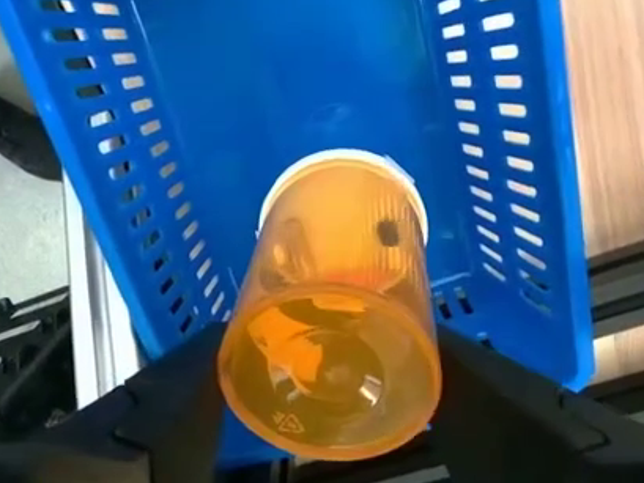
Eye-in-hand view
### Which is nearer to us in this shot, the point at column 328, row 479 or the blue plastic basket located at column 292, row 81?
The blue plastic basket located at column 292, row 81.

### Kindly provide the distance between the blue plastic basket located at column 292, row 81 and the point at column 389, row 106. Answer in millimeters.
Roughly 32 millimeters.

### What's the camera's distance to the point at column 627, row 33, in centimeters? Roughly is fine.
Roughly 17 centimeters.

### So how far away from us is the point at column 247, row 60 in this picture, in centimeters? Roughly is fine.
Roughly 16 centimeters.

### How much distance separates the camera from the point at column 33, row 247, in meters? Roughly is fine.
Roughly 0.82 meters.

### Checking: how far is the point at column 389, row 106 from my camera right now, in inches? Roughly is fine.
Roughly 7 inches.

